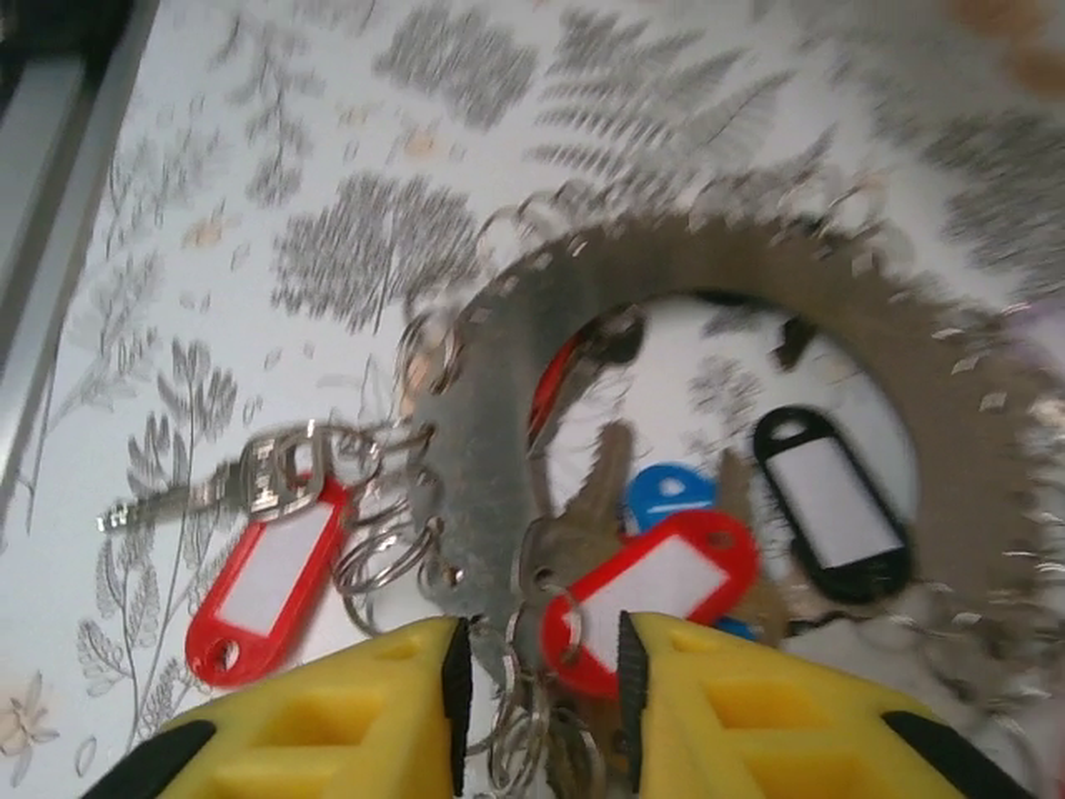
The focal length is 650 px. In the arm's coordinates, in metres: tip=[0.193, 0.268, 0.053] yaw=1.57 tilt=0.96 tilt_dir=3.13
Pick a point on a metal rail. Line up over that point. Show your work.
Metal rail: pixel (50, 217)
Where the gripper would land: (542, 677)
Error right in the picture: about -0.150 m
Error up in the picture: about 0.136 m
Picture right, in the arm's axes = (cos(yaw), sin(yaw)) = (cos(1.57), sin(1.57)) = (0.001, 1.000)
Picture up, in the arm's axes = (-sin(yaw), cos(yaw)) = (-1.000, 0.001)
Move = error right * picture right + error up * picture up = -0.150 * (0.001, 1.000) + 0.136 * (-1.000, 0.001) = (-0.136, -0.150) m
New position = tip + move = (0.193, 0.268) + (-0.136, -0.150) = (0.057, 0.118) m
Distance to move = sqrt((-0.136)^2 + (-0.150)^2) = 0.202 m
Lined up before moving (within 0.02 m)? 0.202 >= 0.02, so no
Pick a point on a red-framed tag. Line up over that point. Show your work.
Red-framed tag: pixel (653, 586)
Where the gripper would land: (542, 677)
Error right in the picture: about 0.022 m
Error up in the picture: about 0.016 m
Picture right, in the arm's axes = (cos(yaw), sin(yaw)) = (cos(1.57), sin(1.57)) = (0.001, 1.000)
Picture up, in the arm's axes = (-sin(yaw), cos(yaw)) = (-1.000, 0.001)
Move = error right * picture right + error up * picture up = 0.022 * (0.001, 1.000) + 0.016 * (-1.000, 0.001) = (-0.016, 0.022) m
New position = tip + move = (0.193, 0.268) + (-0.016, 0.022) = (0.177, 0.290) m
Distance to move = sqrt((-0.016)^2 + 0.022^2) = 0.027 m
Lined up before moving (within 0.02 m)? 0.027 >= 0.02, so no
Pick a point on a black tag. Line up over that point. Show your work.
Black tag: pixel (832, 500)
Where the gripper would land: (542, 677)
Error right in the picture: about 0.065 m
Error up in the picture: about 0.035 m
Picture right, in the arm's axes = (cos(yaw), sin(yaw)) = (cos(1.57), sin(1.57)) = (0.001, 1.000)
Picture up, in the arm's axes = (-sin(yaw), cos(yaw)) = (-1.000, 0.001)
Move = error right * picture right + error up * picture up = 0.065 * (0.001, 1.000) + 0.035 * (-1.000, 0.001) = (-0.035, 0.065) m
New position = tip + move = (0.193, 0.268) + (-0.035, 0.065) = (0.158, 0.333) m
Distance to move = sqrt((-0.035)^2 + 0.065^2) = 0.074 m
Lined up before moving (within 0.02 m)? 0.074 >= 0.02, so no
